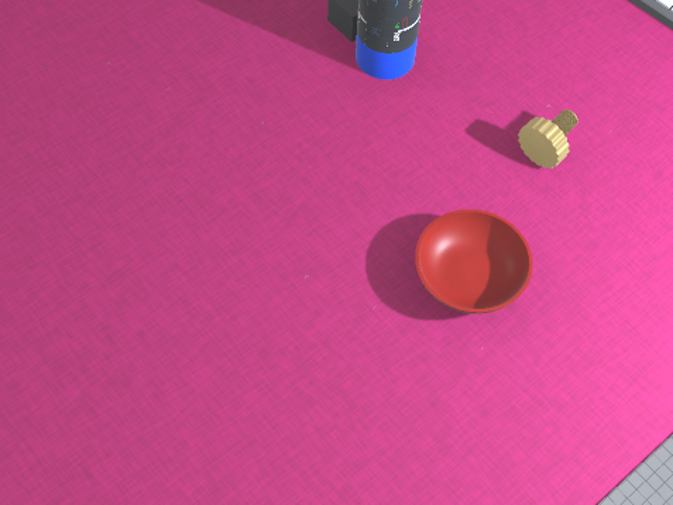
(1) how far away is the bowl at column 473, row 261 from the camera in this shot
Answer in cm.
Solution: 98.7 cm
(2) How far does the camera sit from pixel column 34, row 426 (cm)?
Solution: 90.7 cm
(3) How far into the scene is the bolt at column 548, row 138, counting from the camera (cm)?
Solution: 100.6 cm
(4) how far away is pixel column 531, row 274 from the camera in this shot
Answer in cm.
Solution: 95.3 cm
(5) For this image, determine the depth of pixel column 246, row 188. Answer in cm.
Solution: 102.6 cm
(6) distance from camera to pixel column 486, row 219 (cm)?
Solution: 98.8 cm
(7) Need the closer of pixel column 429, row 241 and pixel column 463, row 7 to the camera.
Solution: Pixel column 429, row 241
